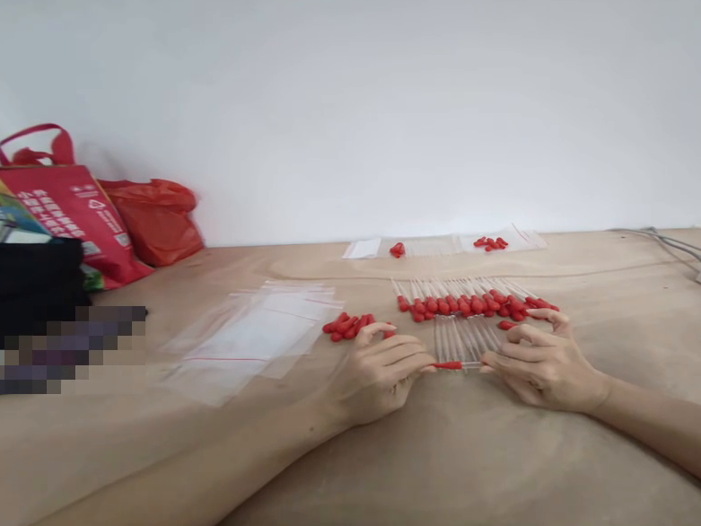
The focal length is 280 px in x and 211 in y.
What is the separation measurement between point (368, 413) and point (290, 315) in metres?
0.23

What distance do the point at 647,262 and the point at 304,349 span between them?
60.3 centimetres

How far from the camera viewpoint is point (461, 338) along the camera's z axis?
34.0 centimetres

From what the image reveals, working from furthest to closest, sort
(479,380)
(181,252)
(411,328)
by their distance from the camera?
1. (181,252)
2. (411,328)
3. (479,380)

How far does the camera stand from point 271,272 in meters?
0.61

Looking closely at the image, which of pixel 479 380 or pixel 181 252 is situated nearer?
pixel 479 380

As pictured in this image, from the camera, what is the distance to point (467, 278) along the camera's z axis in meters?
0.46

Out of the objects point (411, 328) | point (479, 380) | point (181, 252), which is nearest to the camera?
point (479, 380)

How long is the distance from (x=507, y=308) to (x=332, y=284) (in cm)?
28.8

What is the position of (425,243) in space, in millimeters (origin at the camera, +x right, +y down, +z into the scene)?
(171, -59, 628)

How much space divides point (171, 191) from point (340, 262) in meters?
0.39

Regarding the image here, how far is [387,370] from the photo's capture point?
0.26 m

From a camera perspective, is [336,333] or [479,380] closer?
[479,380]

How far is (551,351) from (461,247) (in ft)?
1.25

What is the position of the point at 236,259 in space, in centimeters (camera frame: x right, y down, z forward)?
(-22.9, -1.6, 70.9)

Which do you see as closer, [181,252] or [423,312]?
[423,312]

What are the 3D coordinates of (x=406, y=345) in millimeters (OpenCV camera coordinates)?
(56, 106, 282)

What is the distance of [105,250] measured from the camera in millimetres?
638

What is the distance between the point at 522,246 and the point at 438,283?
239 millimetres

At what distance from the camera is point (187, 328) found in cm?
48.7

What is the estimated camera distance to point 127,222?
2.183 ft

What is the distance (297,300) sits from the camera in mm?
487

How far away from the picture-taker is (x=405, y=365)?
26.2 cm
